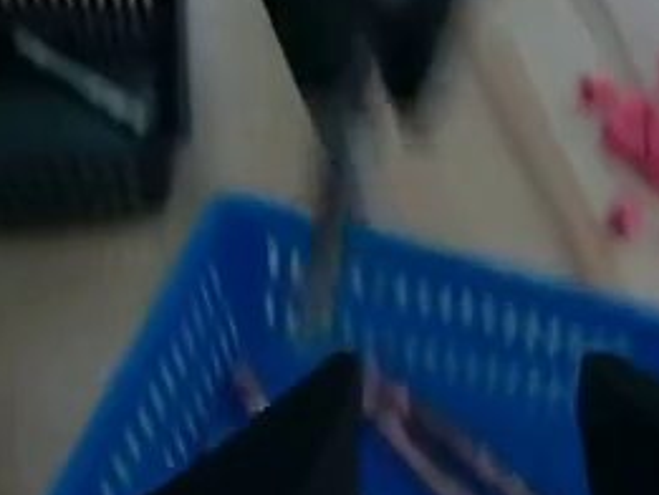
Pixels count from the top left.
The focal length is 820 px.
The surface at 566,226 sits 0.327 m from the camera.
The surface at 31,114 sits 0.350 m from the camera.
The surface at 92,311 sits 0.294 m from the camera.
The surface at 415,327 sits 0.264 m from the camera.
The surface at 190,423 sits 0.253 m from the camera.
